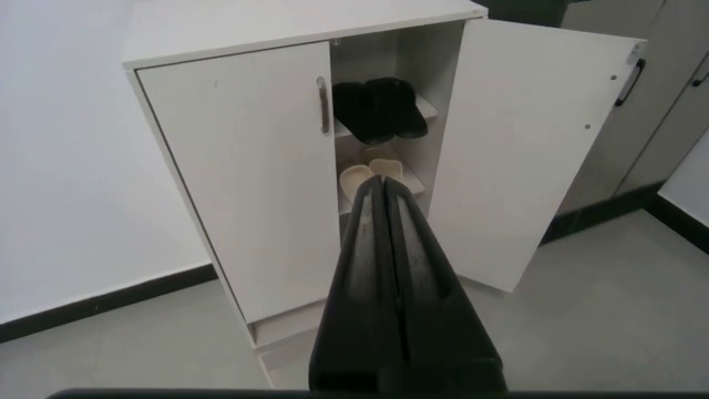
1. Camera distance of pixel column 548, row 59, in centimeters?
It's 55.8 cm away.
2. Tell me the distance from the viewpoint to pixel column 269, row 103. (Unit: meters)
I'd estimate 0.529 m.
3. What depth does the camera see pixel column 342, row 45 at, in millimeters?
That's 820 mm.
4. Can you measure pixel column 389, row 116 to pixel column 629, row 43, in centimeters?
About 38.4 cm, straight-line.
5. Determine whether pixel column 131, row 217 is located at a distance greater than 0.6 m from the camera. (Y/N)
Y
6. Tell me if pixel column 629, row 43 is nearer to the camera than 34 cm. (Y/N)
N
